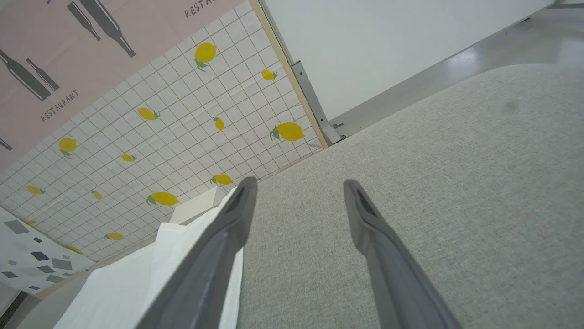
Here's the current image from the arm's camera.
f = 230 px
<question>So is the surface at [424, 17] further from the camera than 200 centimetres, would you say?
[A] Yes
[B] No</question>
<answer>B</answer>
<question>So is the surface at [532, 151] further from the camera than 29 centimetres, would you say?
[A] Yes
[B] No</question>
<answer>B</answer>
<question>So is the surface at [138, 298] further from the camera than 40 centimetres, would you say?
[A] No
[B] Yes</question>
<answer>A</answer>
